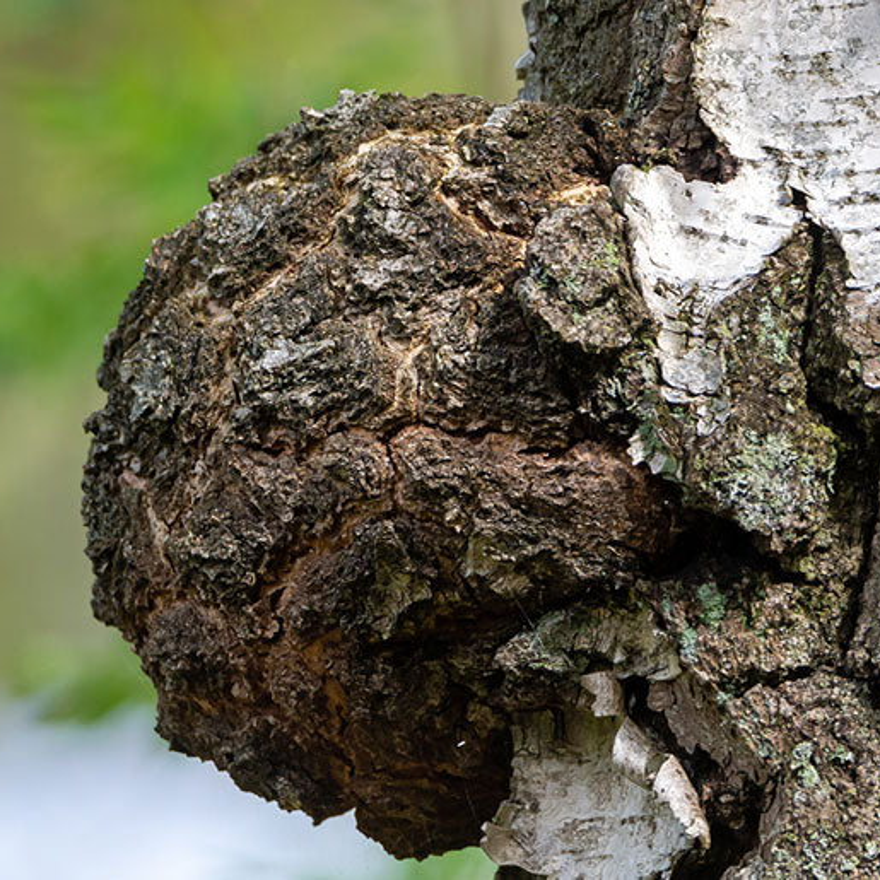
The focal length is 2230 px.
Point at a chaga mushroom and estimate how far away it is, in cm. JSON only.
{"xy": [373, 453], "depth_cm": 69.1}
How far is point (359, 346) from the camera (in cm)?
69.9
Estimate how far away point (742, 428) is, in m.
0.67
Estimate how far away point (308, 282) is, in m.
0.71
